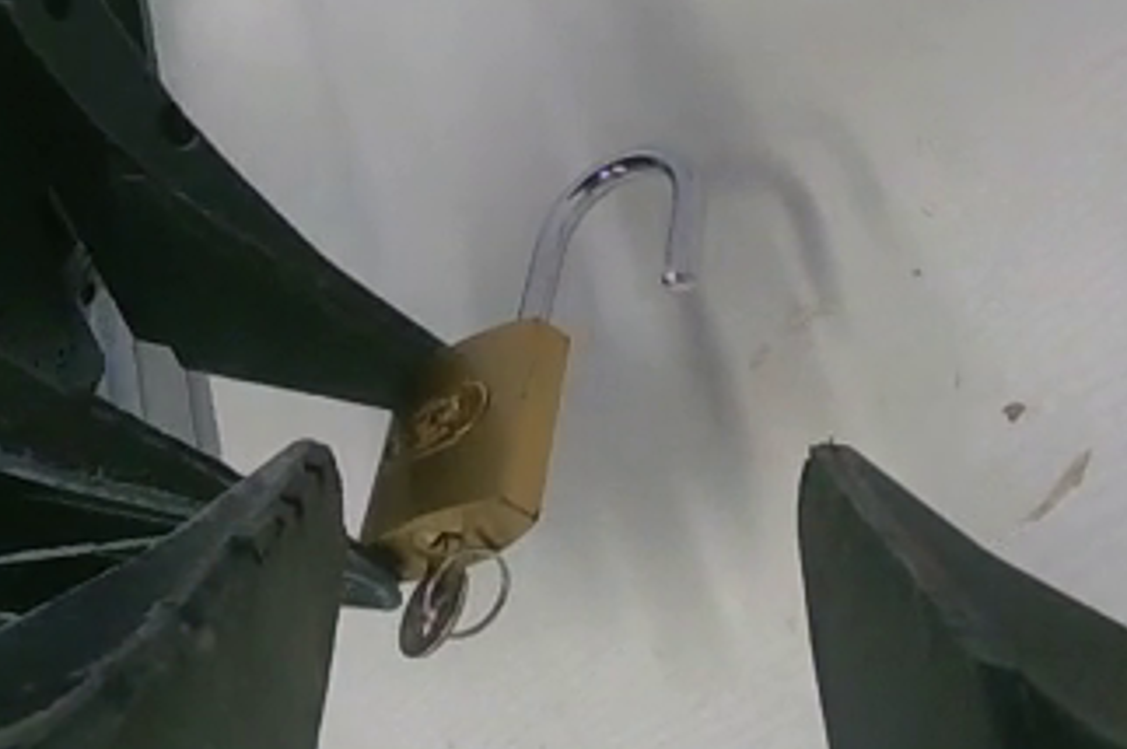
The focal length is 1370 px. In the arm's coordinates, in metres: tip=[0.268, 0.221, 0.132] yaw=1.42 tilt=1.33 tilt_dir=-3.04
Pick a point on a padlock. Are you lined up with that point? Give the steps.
Padlock: pixel (460, 488)
Spot straight below the gripper: (1076, 578)
Offset right in the picture ≈ -0.078 m
Offset up in the picture ≈ 0.016 m
Picture right, in the arm's axes = (cos(yaw), sin(yaw)) = (cos(1.42), sin(1.42)) = (0.150, 0.989)
Picture up, in the arm's axes = (-sin(yaw), cos(yaw)) = (-0.989, 0.150)
Move = offset right * picture right + offset up * picture up = -0.078 * (0.150, 0.989) + 0.016 * (-0.989, 0.150) = (-0.028, -0.075) m
Goal = tip + move = (0.268, 0.221) + (-0.028, -0.075) = (0.240, 0.146) m
Length of the move = sqrt((-0.028)^2 + (-0.075)^2) = 0.080 m
Lined up (within 0.02 m)? 0.080 >= 0.02, so no
